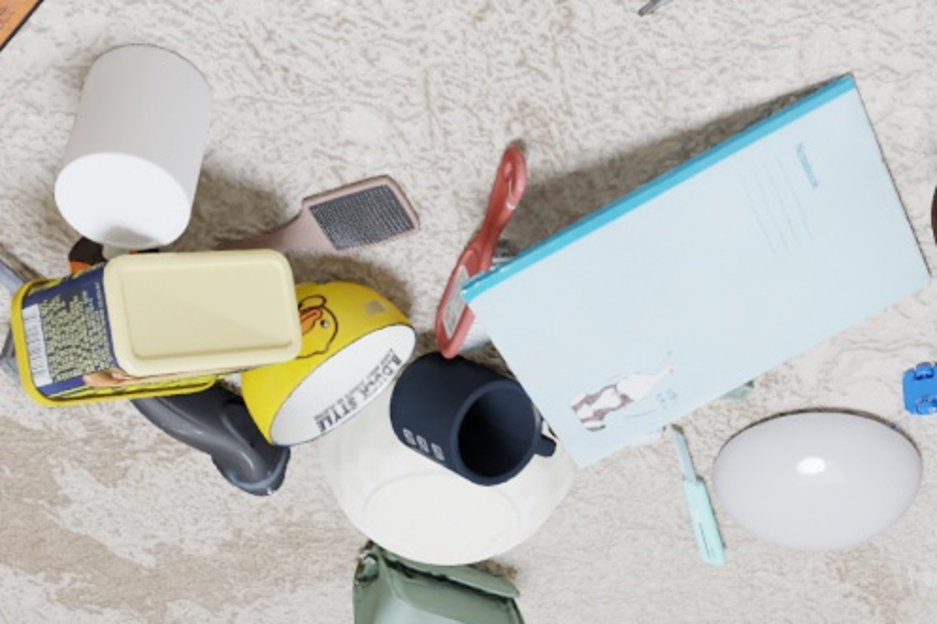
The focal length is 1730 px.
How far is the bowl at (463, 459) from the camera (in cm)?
124.4
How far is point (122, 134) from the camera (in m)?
0.954
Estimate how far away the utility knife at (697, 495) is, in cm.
127.6
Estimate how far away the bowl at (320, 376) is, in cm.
110.8
